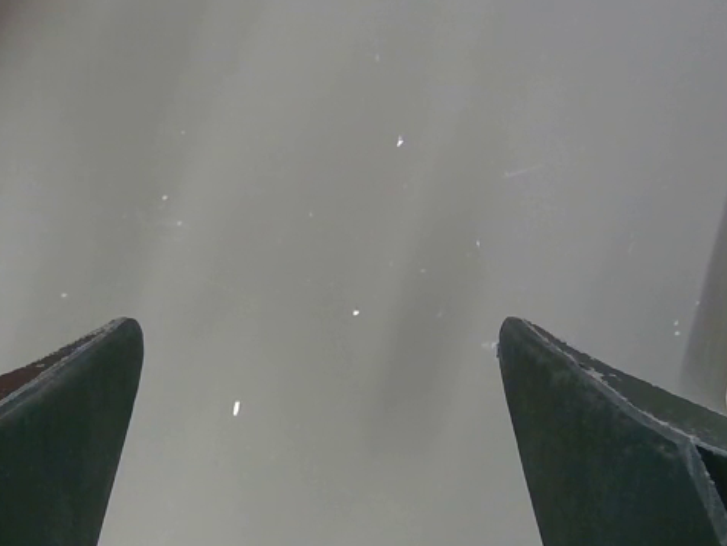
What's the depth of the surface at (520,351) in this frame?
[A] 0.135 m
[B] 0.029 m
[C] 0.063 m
[A]

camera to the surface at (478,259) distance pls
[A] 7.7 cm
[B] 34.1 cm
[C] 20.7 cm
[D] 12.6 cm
[B]

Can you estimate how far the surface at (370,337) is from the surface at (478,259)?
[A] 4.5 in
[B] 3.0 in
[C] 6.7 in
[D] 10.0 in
[B]

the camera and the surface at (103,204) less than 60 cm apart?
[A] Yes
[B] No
[A]

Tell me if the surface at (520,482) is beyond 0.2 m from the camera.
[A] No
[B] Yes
[B]

